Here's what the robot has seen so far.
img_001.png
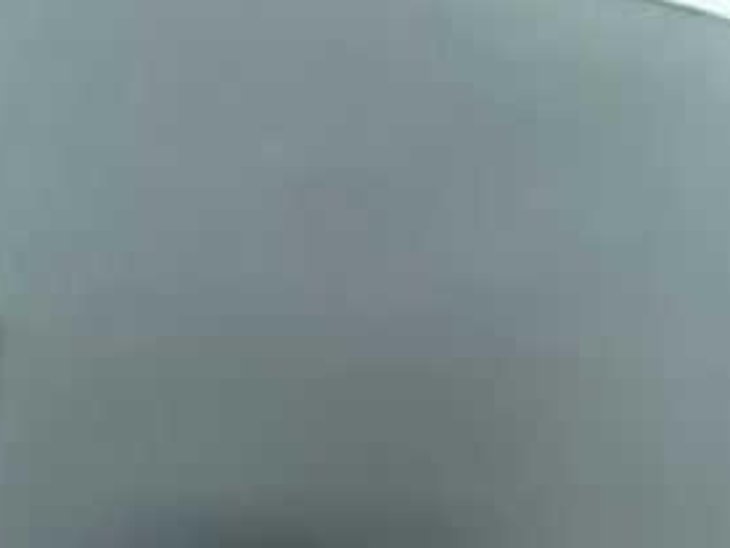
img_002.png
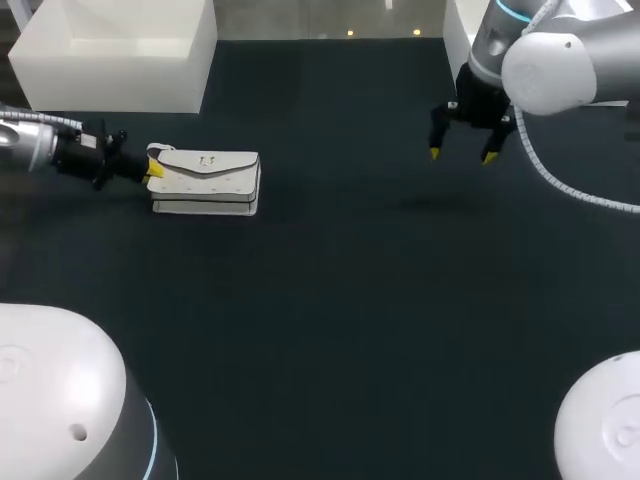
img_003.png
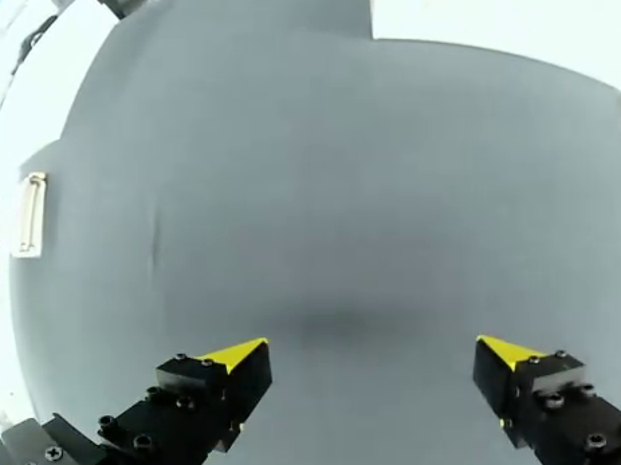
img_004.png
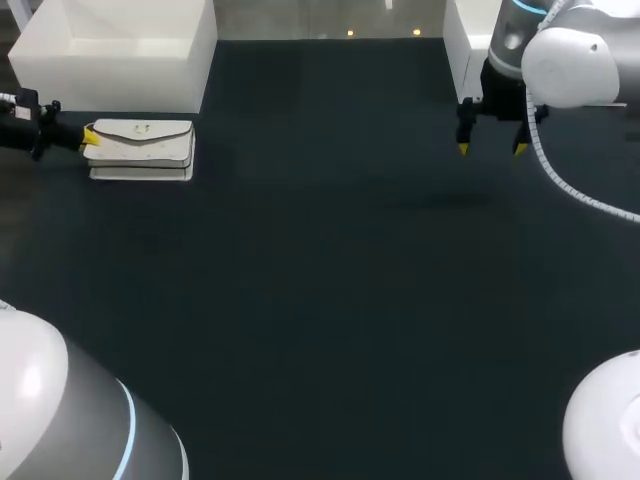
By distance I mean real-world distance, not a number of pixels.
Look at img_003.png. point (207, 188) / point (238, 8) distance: 0.283 m
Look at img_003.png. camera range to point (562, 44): 0.171 m
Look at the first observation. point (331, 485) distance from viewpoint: 0.200 m
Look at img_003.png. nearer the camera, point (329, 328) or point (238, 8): point (329, 328)
